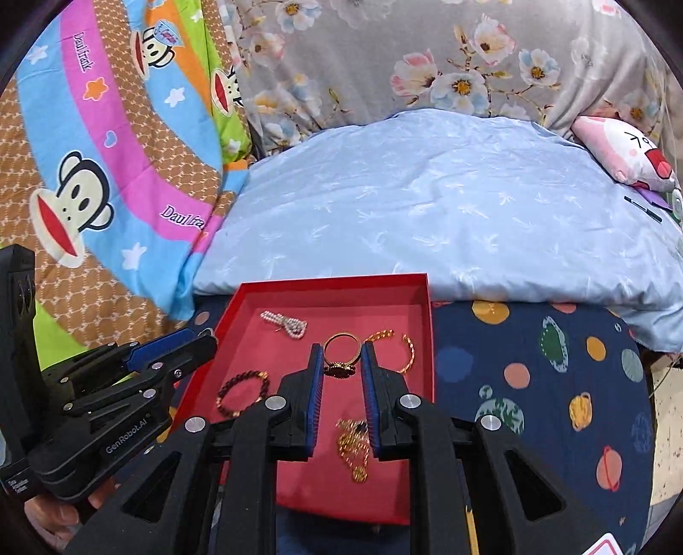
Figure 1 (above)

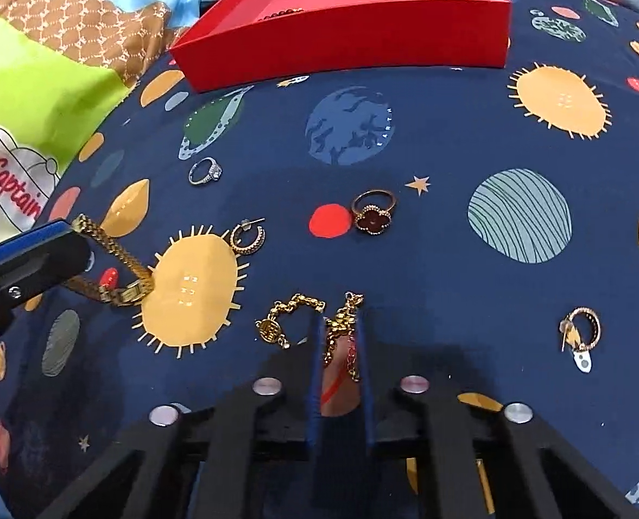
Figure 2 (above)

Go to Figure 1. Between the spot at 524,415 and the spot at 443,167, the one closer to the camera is the spot at 524,415.
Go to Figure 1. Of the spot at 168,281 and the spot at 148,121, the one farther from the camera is the spot at 148,121.
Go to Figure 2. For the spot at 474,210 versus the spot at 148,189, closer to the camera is the spot at 474,210.
